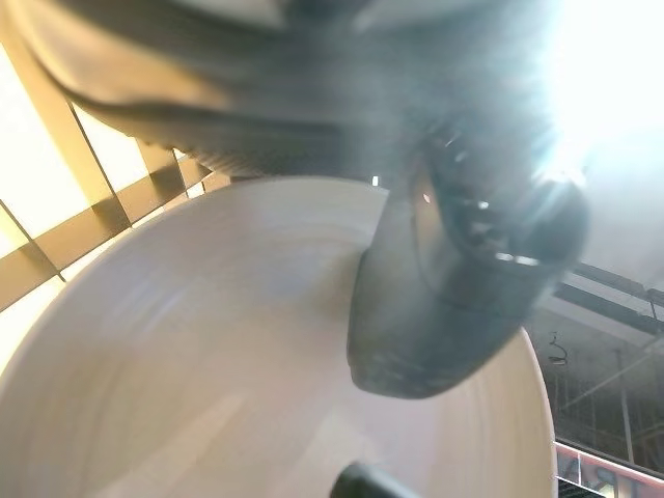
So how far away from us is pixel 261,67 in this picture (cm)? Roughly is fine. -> 11
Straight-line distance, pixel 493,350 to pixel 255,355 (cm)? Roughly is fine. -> 7
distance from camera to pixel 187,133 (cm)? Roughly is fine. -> 13
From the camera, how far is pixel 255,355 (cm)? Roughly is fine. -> 11
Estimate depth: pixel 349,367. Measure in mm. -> 110
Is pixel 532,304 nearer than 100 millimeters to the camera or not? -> Yes
